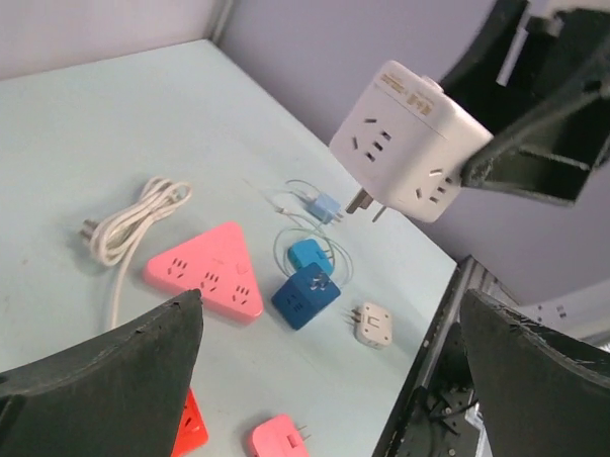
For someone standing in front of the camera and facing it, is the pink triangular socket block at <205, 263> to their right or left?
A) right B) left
A) right
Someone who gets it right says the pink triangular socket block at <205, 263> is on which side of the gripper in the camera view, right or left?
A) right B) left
B) left
